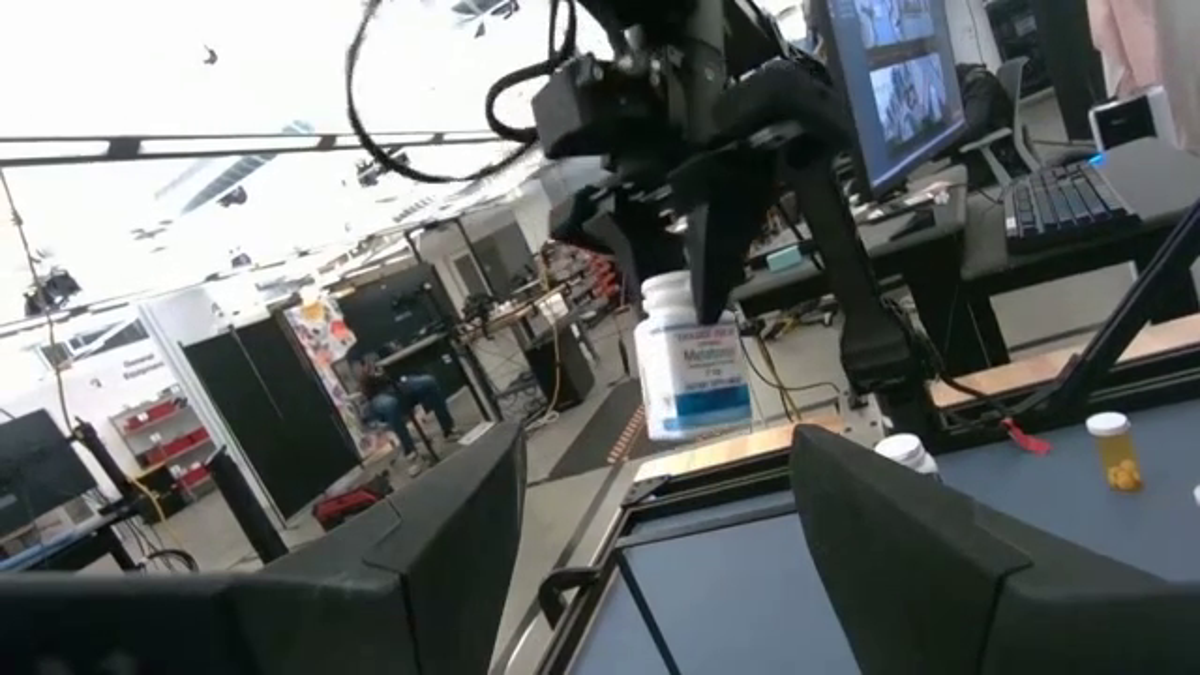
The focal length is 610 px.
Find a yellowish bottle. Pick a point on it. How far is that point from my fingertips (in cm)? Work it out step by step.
Where the fingertips would meet: at (661, 449), depth ≈ 11.0 cm
Yellowish bottle: at (1110, 430), depth ≈ 48.2 cm
Ahead = object depth - fingertip depth = 48.2 - 11.0 = 37.2 cm
Right of the fingertips ≈ 39.5 cm
Down from the fingertips ≈ 5.1 cm
Total distance = √(ahead² + right² + down²) = √(37.2² + 39.5² + 5.1²) = 54.5 cm
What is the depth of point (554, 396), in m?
4.386
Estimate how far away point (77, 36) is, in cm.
305.4
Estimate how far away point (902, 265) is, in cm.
99.5
